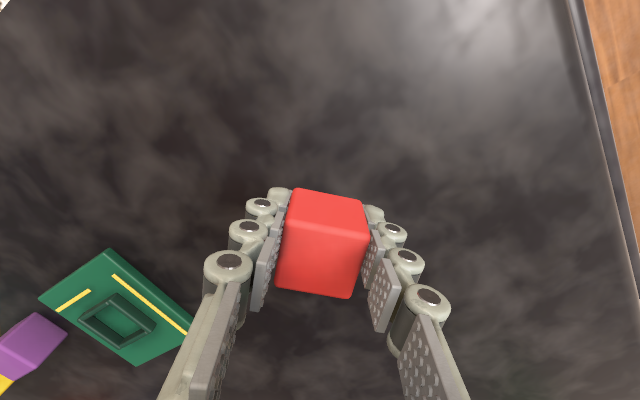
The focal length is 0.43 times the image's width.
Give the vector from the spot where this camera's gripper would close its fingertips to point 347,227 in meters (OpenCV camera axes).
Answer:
(0.011, -0.003, -0.019)

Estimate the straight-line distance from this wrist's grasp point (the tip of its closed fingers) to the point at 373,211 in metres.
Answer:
0.029

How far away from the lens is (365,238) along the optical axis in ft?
0.419

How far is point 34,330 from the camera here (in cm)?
28.0

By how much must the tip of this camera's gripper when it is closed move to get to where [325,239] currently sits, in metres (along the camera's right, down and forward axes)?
(0.001, 0.002, -0.021)

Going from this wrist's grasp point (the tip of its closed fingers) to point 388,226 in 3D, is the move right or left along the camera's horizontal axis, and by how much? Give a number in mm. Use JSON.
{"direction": "right", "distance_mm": 32}

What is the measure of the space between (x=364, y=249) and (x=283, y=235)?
3.7 centimetres

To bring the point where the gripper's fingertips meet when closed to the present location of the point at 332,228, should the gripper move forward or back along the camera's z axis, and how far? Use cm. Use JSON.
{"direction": "back", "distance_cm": 2.2}

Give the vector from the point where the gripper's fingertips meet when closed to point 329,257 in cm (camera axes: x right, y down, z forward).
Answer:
(0.3, 1.1, -1.7)

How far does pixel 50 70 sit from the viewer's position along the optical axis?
0.617 feet

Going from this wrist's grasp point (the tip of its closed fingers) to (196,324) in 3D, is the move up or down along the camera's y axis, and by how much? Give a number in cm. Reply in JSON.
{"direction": "down", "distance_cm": 1.7}

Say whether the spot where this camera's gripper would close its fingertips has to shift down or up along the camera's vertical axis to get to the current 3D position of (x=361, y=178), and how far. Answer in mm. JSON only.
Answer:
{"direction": "up", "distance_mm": 32}

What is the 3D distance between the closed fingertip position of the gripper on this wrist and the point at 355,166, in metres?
0.080

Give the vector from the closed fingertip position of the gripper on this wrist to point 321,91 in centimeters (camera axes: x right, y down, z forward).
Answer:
(-0.1, -8.8, 4.1)

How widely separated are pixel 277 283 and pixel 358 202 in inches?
2.37

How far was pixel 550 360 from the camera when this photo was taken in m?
0.305

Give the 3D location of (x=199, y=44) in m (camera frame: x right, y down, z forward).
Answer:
(-0.076, -0.098, 0.179)

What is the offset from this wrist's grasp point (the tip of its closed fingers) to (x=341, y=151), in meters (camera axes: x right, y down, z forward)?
(0.014, -0.051, 0.059)

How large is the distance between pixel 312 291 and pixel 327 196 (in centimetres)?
5.0

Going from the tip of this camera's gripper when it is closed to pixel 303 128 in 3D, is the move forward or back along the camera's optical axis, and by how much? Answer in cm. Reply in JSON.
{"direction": "forward", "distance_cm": 5.2}
